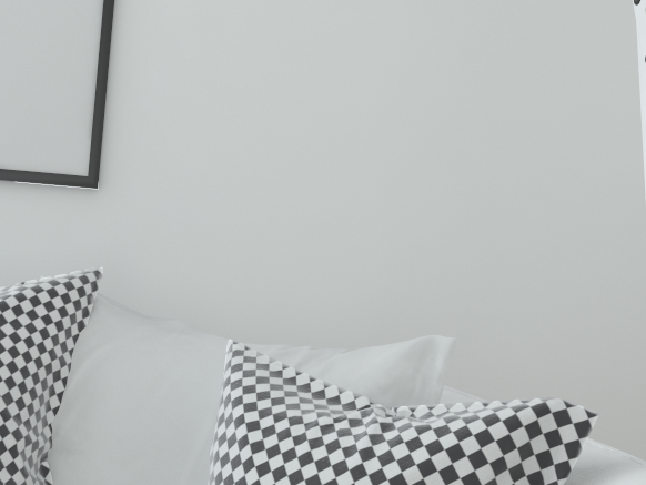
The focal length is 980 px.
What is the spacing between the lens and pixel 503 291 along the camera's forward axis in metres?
1.90

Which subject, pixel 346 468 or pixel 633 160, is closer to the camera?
pixel 346 468

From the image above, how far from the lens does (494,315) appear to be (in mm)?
1890

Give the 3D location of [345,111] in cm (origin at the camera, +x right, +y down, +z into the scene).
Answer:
(4, -24, 183)

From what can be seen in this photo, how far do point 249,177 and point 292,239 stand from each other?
139 millimetres

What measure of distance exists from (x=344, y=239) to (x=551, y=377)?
1.58 feet

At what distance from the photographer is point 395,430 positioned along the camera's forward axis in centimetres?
99

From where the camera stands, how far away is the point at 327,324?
182cm

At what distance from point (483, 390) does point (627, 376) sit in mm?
294

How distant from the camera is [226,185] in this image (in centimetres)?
178

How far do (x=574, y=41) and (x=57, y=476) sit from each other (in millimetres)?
1280

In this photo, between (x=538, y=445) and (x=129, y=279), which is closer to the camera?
(x=538, y=445)

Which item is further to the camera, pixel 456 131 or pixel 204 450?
pixel 456 131

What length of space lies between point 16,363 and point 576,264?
44.3 inches

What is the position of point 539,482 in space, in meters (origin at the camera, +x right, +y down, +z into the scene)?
(0.20, 0.22, 0.94)

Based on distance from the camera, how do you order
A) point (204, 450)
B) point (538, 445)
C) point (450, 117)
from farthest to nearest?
point (450, 117)
point (204, 450)
point (538, 445)

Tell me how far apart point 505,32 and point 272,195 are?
558mm

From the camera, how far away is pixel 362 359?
4.07ft

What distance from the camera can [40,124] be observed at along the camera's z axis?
1.70 m

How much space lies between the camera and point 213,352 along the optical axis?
4.34 feet

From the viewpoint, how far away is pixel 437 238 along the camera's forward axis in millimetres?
1868

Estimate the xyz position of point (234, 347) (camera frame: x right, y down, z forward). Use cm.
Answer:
(-11, 13, 118)

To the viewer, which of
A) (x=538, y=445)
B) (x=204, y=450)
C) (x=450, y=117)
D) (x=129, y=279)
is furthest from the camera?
(x=450, y=117)
